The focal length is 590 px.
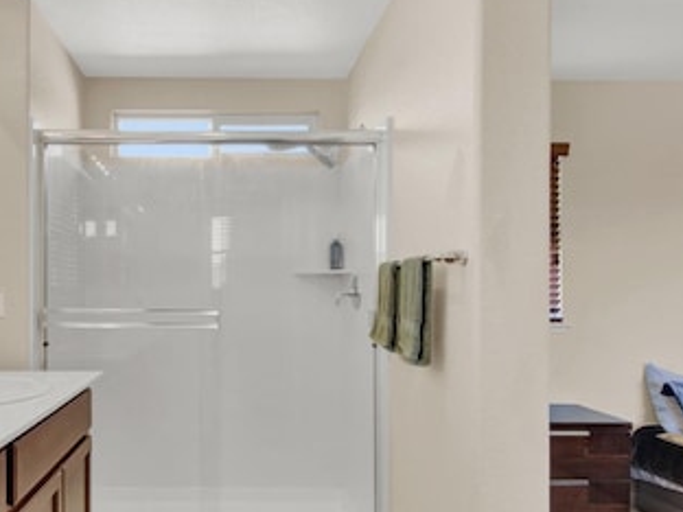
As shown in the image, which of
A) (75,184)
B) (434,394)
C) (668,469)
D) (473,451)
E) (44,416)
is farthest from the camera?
(668,469)

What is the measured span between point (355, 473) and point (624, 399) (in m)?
1.87

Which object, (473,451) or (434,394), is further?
(434,394)

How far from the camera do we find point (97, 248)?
2.73m

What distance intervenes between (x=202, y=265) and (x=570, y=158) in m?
2.37

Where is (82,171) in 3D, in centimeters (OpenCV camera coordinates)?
(-128, -42, 273)

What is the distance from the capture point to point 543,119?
1836 mm

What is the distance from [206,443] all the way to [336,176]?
1.51m

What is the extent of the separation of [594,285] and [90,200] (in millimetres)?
2983

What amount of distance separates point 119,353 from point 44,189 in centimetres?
86

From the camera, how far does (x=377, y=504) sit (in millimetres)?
2698

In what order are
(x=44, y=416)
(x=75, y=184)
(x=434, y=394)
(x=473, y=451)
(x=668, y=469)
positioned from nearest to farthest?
(x=44, y=416), (x=473, y=451), (x=434, y=394), (x=75, y=184), (x=668, y=469)

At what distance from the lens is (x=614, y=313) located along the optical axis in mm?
3910

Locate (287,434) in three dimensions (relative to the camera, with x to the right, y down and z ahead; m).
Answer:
(-0.30, 0.95, 3.07)

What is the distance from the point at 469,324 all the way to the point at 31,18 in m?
2.18

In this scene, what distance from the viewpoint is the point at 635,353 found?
12.8 feet

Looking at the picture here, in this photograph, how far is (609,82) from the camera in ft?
13.2

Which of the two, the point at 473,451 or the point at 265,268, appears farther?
the point at 265,268

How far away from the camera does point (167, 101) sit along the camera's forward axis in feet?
11.5

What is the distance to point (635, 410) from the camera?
3875 mm

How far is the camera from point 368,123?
10.4 ft

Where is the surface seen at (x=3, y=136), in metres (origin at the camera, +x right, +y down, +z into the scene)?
(-1.44, -0.51, 2.31)

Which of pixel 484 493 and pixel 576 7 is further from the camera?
pixel 576 7
